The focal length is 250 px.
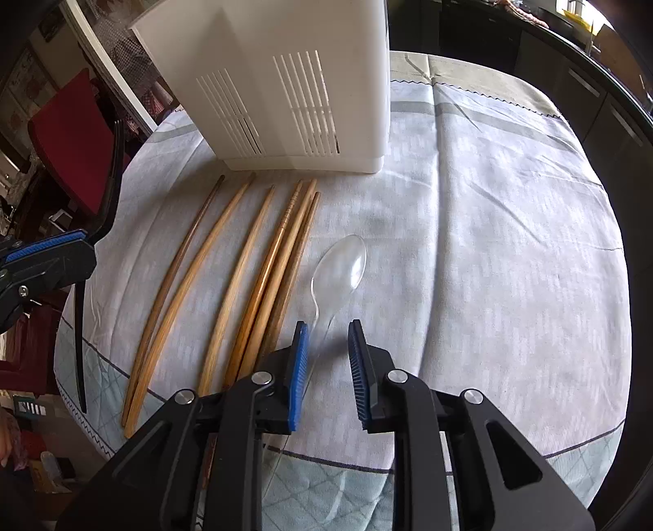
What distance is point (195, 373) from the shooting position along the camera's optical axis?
0.447 feet

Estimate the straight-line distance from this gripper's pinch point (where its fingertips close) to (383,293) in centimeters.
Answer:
4.0

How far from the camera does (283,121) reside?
0.437 ft

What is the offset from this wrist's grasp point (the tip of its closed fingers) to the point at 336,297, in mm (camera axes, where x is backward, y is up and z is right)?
(-10, 21, 6)

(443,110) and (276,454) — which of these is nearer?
(276,454)

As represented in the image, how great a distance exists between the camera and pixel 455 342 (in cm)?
11.7

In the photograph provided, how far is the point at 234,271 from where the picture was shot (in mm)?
158

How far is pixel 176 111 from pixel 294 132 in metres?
0.31

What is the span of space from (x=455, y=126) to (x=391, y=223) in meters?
0.13

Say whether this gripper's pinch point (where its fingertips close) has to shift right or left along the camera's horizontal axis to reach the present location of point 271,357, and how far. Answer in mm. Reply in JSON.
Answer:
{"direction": "left", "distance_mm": 22}

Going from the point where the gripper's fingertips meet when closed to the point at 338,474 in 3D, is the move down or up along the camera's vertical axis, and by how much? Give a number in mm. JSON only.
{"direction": "down", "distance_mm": 72}

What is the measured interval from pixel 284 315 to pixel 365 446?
8.6 cm

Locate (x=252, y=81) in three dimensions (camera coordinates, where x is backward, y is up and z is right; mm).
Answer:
(-106, 104, -40)

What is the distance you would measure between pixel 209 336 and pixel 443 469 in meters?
0.14

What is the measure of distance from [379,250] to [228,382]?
4.63 inches

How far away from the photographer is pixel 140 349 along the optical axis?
0.15 m

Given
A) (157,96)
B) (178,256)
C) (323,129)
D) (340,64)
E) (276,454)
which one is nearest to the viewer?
(340,64)

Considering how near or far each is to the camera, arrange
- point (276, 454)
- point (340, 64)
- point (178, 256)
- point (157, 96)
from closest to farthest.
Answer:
point (340, 64) < point (276, 454) < point (178, 256) < point (157, 96)

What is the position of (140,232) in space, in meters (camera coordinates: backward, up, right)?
(-0.197, 0.037, -0.181)

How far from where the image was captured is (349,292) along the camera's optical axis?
13.9 centimetres

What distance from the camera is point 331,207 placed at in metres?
0.16

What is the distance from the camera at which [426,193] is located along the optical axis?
0.505 feet

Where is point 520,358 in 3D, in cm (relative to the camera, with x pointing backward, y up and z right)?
(-10.5, -5.0, 11.2)

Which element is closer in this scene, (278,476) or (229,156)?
(278,476)

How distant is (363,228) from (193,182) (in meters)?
0.17

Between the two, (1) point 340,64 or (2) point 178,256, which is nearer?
(1) point 340,64

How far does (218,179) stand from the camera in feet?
0.63
